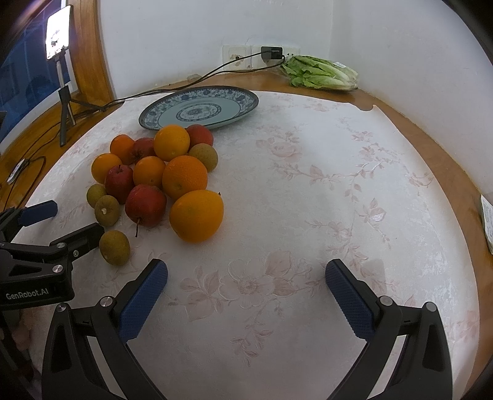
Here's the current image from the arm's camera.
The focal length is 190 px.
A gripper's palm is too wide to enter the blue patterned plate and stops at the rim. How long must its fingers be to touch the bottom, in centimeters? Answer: 1.4
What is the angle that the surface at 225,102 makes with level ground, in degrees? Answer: 4
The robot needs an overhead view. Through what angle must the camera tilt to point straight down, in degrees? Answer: 40
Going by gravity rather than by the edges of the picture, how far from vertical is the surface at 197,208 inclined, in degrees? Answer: 77
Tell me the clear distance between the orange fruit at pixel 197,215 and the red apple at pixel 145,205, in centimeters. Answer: 1.2
